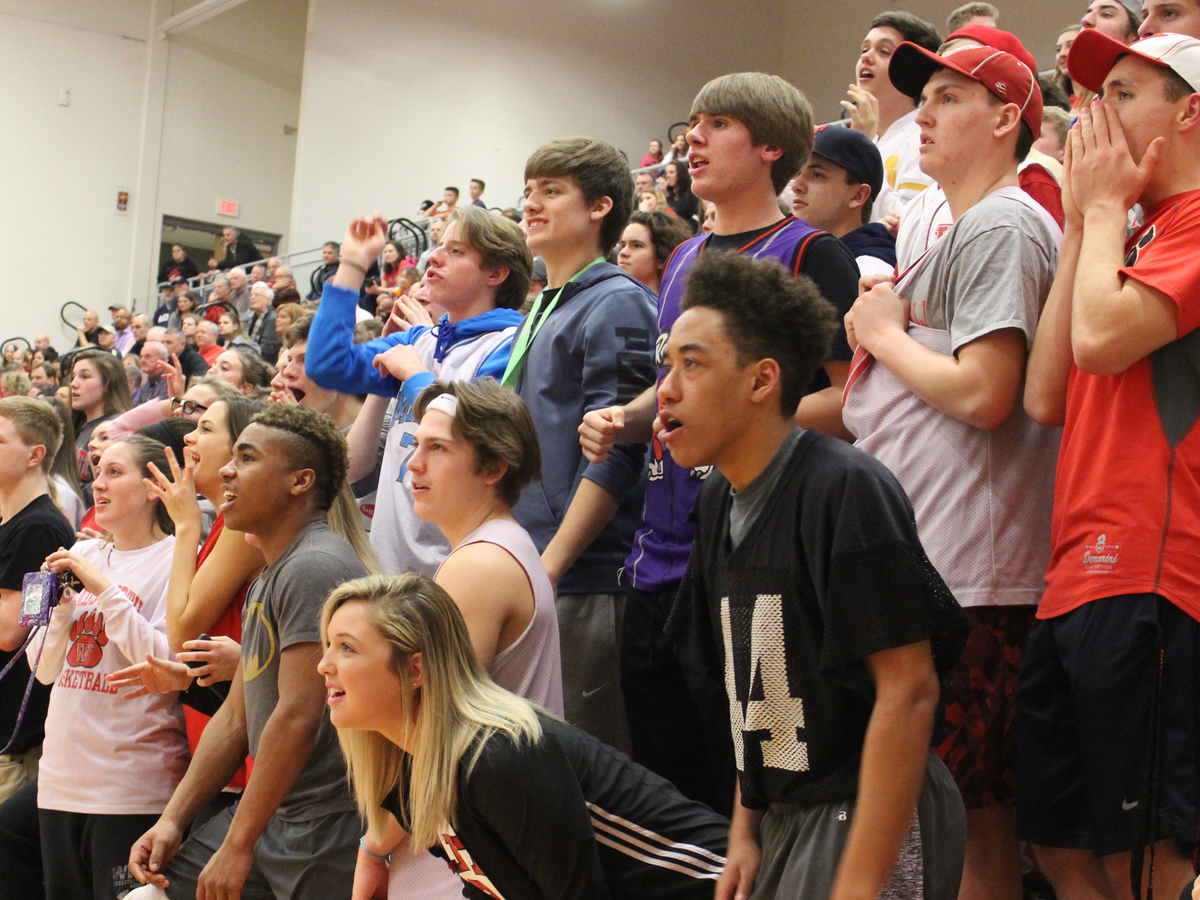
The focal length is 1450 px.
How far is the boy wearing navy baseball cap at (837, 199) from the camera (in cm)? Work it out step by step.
Endpoints: (839, 126), (862, 273)
Real size: about 33.3 cm
Size in pixels = sqrt((862 - 839)^2 + (273 - 126)^2) = 149 px
Depth = focal length * real size / size in pixels = 1450 * 33.3 / 149 = 324.1 cm
